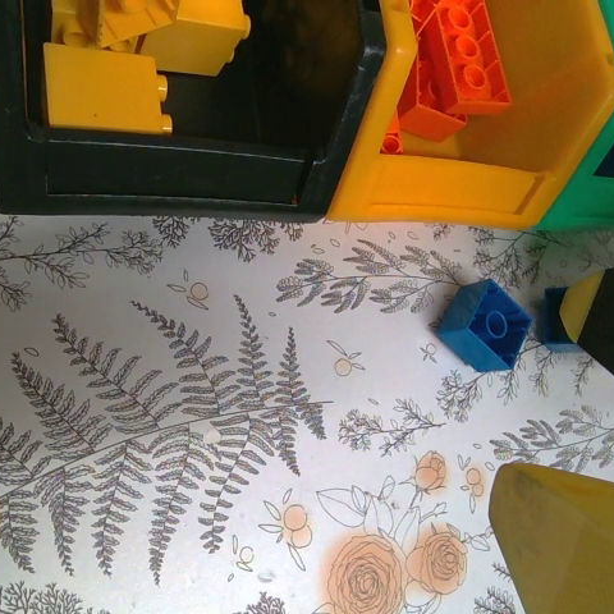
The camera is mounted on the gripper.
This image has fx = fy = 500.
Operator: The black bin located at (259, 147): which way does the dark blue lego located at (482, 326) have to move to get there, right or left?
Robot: Left.
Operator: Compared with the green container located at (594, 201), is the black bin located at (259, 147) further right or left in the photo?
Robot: Left.
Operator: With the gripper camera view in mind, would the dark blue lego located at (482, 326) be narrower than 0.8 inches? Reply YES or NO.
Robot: NO.
